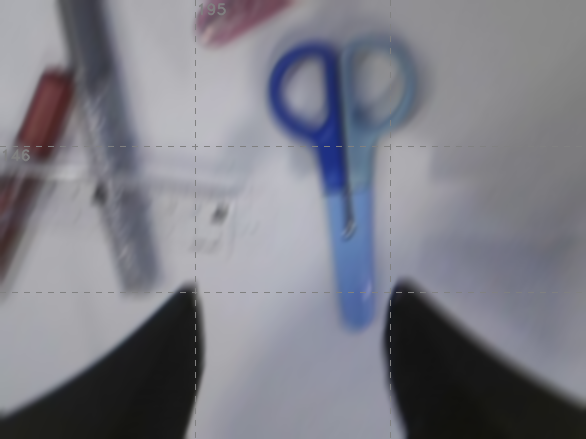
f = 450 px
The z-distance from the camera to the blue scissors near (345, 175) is 178 millimeters.
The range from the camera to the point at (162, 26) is 170 millimeters.
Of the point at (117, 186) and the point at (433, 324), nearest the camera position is the point at (433, 324).
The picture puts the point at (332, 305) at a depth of 206 millimeters.
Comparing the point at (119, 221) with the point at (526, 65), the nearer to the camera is the point at (526, 65).
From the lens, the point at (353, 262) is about 191 millimeters away.
